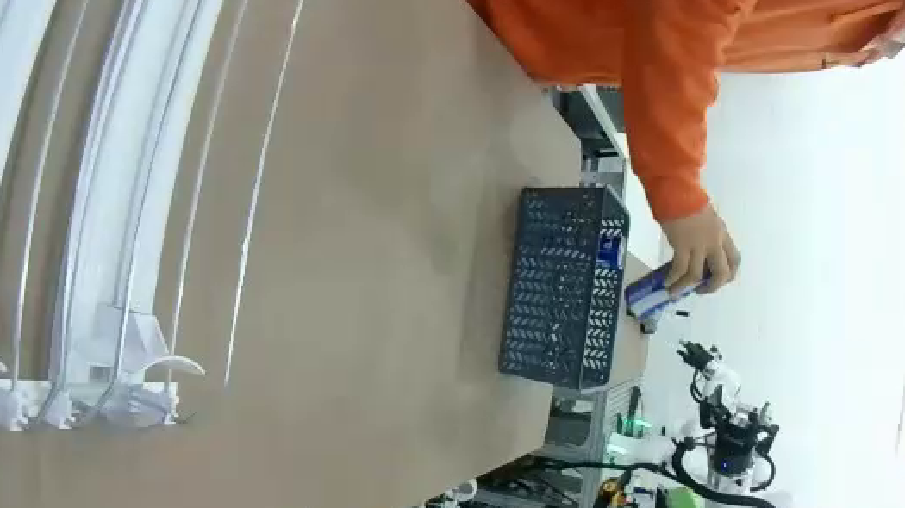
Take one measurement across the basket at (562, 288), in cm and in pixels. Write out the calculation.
Actual span ≈ 27.9 cm
Edges: (553, 385), (577, 188)
Span in pixels = sqrt((577 - 553)^2 + (385 - 188)^2) = 198 px
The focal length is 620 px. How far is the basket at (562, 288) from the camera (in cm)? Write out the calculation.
Distance = focal length * actual span / span in pixels = 620 * 27.9 / 198 = 87.4 cm
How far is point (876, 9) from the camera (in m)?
0.573
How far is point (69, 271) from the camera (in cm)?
28.5
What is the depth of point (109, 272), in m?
0.309
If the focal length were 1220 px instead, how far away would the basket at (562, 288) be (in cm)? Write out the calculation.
Distance = focal length * actual span / span in pixels = 1220 * 27.9 / 198 = 171.9 cm
